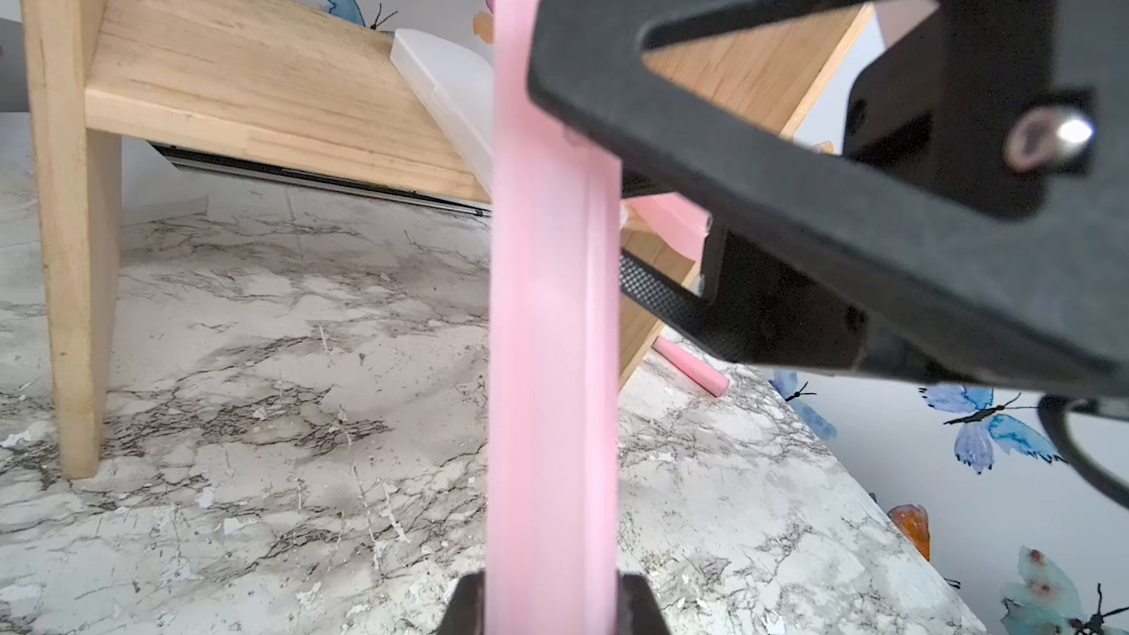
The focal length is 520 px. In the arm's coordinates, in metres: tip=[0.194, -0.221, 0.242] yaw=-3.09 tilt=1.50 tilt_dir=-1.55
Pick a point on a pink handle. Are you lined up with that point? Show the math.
Pink handle: at (555, 233)
Going straight down, the gripper lands at: (545, 599)
Offset right in the image: about -0.024 m
Offset up in the image: about 0.015 m
Image right, in the arm's axes = (cos(yaw), sin(yaw)) = (cos(-3.09), sin(-3.09)) = (-0.999, -0.052)
Image up, in the arm's axes = (-sin(yaw), cos(yaw)) = (0.052, -0.999)
Move = offset right * image right + offset up * image up = -0.024 * (-0.999, -0.052) + 0.015 * (0.052, -0.999) = (0.025, -0.014) m
Goal = tip + move = (0.194, -0.221) + (0.025, -0.014) = (0.219, -0.235) m
Distance to move = sqrt(0.025^2 + (-0.014)^2) = 0.029 m
Lined up (within 0.02 m)? 0.029 >= 0.02, so no
